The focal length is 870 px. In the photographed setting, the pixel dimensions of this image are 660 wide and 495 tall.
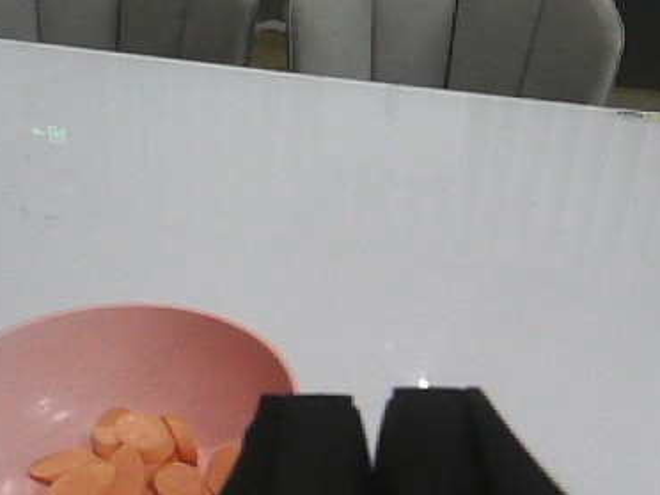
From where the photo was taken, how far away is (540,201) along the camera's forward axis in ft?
2.175

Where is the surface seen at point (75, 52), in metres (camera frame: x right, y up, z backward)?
(-0.266, 0.204, -0.918)

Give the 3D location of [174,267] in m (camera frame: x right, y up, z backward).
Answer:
(-0.094, -0.012, -0.534)

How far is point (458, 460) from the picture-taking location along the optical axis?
100mm

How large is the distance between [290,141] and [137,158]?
0.131 m

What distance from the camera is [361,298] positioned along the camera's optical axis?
1.692ft

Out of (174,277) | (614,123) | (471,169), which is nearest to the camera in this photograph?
(174,277)

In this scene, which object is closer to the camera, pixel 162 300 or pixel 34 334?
pixel 34 334

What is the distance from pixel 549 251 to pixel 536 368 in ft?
0.475

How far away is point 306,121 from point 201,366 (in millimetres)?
431

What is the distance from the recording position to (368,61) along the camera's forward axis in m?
1.313

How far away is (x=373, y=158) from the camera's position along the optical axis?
0.715 meters

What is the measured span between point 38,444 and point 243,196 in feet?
0.966

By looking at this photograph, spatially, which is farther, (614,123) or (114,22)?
(114,22)

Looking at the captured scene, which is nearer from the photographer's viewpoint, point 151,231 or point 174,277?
point 174,277

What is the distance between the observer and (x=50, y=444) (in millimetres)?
372

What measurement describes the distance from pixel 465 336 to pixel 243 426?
6.36 inches

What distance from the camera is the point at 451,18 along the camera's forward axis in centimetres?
132.2

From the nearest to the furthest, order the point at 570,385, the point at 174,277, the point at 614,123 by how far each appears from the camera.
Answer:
the point at 570,385 → the point at 174,277 → the point at 614,123

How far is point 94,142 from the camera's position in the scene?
0.701 metres

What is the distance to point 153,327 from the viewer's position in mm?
390

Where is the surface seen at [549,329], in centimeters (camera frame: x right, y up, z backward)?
(12.6, -4.7, -50.1)

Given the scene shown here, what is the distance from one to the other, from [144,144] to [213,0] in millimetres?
667
